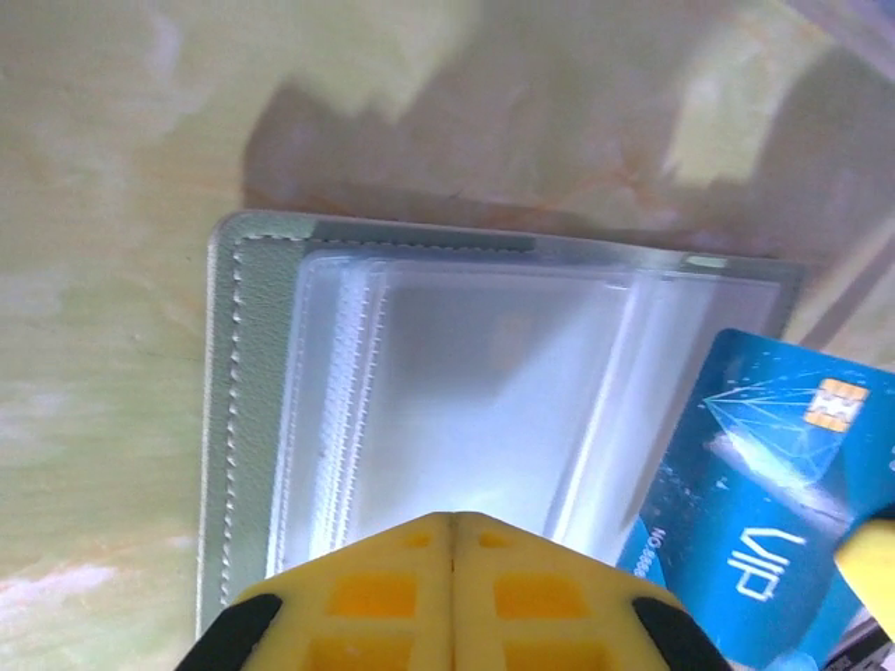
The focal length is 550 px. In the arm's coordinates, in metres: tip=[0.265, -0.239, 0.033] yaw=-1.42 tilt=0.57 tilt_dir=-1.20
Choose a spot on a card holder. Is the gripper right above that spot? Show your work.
Card holder: at (252, 420)
Spot straight below the gripper: (427, 477)
Gap right in the image ≈ -0.028 m
Gap up in the image ≈ 0.019 m
Image right, in the arm's axes = (cos(yaw), sin(yaw)) = (cos(-1.42), sin(-1.42)) = (0.150, -0.989)
Image up, in the arm's axes = (-sin(yaw), cos(yaw)) = (0.989, 0.150)
Move = gap right · image right + gap up · image up = -0.028 · (0.150, -0.989) + 0.019 · (0.989, 0.150) = (0.015, 0.031) m
New position = tip + move = (0.265, -0.239) + (0.015, 0.031) = (0.280, -0.208) m
Distance to move = √(0.015² + 0.031²) = 0.034 m
Lined up (within 0.02 m)? 0.034 ≥ 0.02, so no
